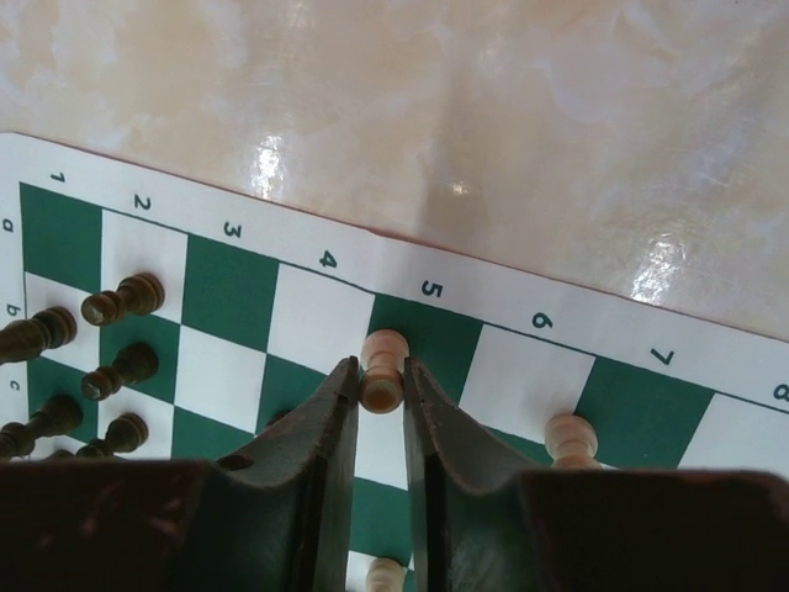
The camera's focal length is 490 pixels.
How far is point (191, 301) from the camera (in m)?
0.18
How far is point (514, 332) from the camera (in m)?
0.16
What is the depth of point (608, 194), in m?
0.14
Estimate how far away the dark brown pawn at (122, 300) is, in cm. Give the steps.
Real size ~ 2.9 cm
Opposite edges: (82, 314), (161, 287)
Apparent size = sqrt((161 - 82)**2 + (314 - 287)**2) = 83 px
Distance = focal length * real size / apparent size = 490 * 2.9 / 83 = 17.1 cm
